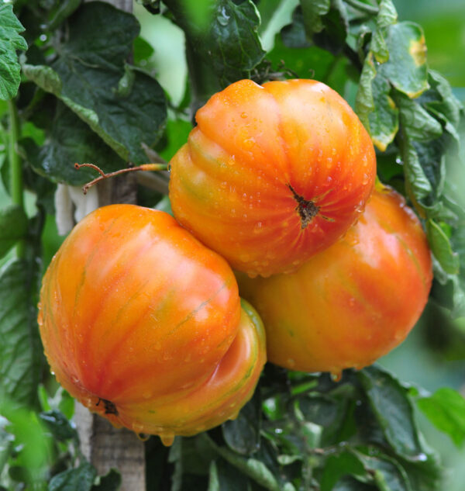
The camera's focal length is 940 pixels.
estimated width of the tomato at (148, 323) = 9.7 centimeters
